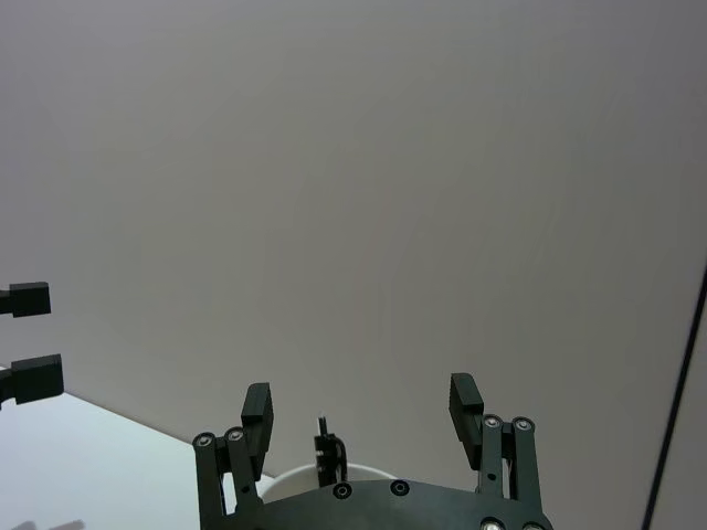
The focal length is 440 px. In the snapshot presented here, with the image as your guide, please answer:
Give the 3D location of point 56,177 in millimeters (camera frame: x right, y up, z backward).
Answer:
(-331, 99, -485)

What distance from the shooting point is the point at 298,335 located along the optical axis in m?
0.384

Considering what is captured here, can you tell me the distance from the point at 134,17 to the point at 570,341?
0.483 m

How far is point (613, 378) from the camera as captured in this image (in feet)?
0.957

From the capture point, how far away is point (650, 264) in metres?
0.277

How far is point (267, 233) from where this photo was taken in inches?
15.19

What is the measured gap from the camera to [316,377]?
1.251 ft

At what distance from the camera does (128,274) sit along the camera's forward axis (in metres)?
0.458

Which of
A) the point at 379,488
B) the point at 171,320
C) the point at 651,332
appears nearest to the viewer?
the point at 379,488

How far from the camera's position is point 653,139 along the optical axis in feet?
0.883

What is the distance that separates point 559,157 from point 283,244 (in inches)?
8.87

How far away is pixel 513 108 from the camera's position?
0.979 ft

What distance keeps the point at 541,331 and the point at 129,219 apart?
0.402 meters

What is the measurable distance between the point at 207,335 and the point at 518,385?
0.935 ft

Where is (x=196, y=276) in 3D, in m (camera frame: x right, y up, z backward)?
(-0.151, -0.011, -0.423)

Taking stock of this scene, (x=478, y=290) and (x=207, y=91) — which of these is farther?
(x=207, y=91)

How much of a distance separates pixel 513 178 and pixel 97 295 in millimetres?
442

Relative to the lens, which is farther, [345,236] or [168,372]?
[168,372]

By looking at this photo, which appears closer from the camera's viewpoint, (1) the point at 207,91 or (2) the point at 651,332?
(2) the point at 651,332

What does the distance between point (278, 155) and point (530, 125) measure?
7.89 inches

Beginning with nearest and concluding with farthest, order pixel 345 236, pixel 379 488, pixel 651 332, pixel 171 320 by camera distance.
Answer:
pixel 379 488 → pixel 651 332 → pixel 345 236 → pixel 171 320

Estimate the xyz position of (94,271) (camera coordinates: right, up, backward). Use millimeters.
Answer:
(-283, -6, -477)

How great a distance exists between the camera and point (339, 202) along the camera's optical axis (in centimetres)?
35.6
